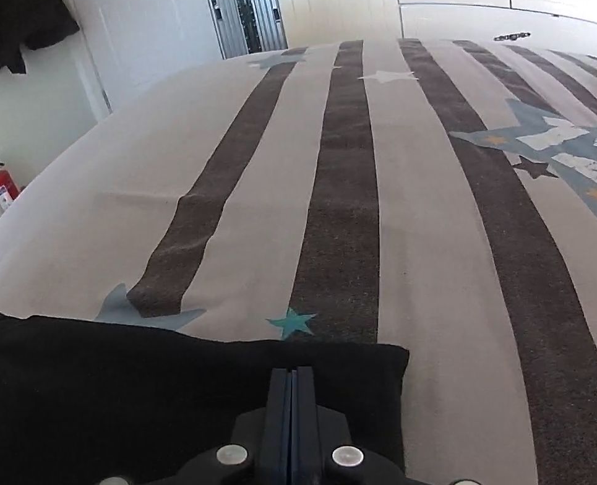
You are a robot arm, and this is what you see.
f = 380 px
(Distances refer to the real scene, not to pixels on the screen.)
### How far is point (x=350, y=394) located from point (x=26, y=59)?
My estimate is 218.1 cm.

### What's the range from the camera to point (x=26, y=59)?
It's roughly 142.6 cm from the lens.

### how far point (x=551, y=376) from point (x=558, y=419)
approx 2.0 cm

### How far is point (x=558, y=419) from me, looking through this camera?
Depth: 10.6 cm.

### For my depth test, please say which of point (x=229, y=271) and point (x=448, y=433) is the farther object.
Point (x=229, y=271) is further.

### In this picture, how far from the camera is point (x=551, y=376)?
12.1 cm from the camera.

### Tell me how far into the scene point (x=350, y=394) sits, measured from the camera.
Maybe 12.2 cm.

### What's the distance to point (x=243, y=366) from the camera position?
Depth: 12.8 cm.

